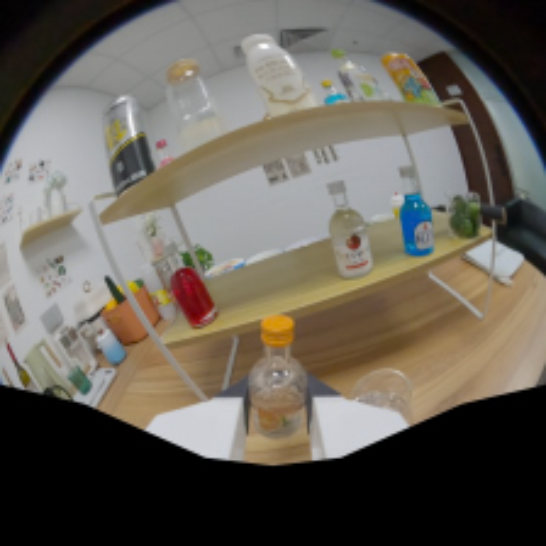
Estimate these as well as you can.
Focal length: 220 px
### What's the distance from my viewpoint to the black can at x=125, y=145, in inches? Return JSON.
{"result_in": 6.0}

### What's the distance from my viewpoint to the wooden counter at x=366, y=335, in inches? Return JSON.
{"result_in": 13.3}

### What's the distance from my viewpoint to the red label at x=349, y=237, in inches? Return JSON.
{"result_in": 7.6}

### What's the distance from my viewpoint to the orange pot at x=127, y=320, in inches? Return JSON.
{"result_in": 22.6}

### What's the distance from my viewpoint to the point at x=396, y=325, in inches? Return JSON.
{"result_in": 12.9}

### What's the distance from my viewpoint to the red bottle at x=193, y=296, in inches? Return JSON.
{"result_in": 8.6}

